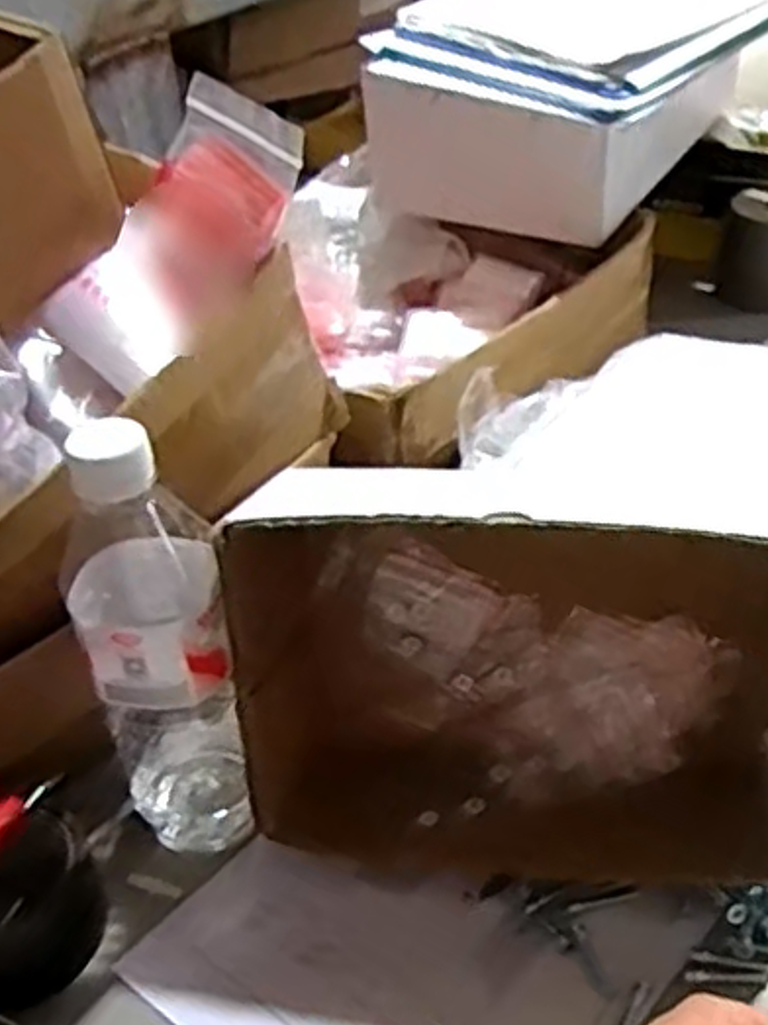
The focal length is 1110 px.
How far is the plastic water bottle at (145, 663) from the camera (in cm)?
50.2
